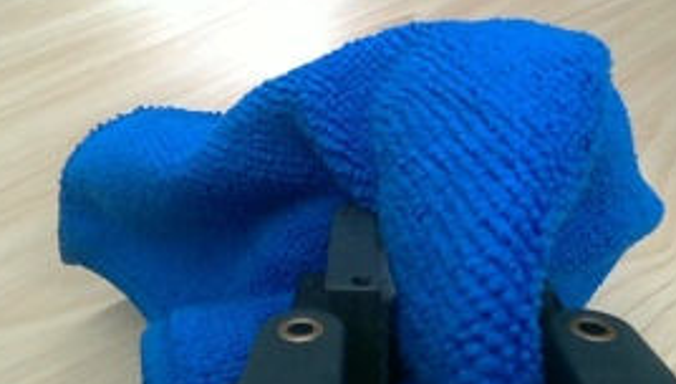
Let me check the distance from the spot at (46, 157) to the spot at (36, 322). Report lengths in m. ~0.082 metres
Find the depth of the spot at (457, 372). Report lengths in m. ~0.070 metres
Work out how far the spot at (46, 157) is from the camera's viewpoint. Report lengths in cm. ~24.0 centimetres
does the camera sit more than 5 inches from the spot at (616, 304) Yep
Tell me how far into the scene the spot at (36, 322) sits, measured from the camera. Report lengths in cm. ~18.8 centimetres
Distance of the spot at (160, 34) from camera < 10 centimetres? Nope
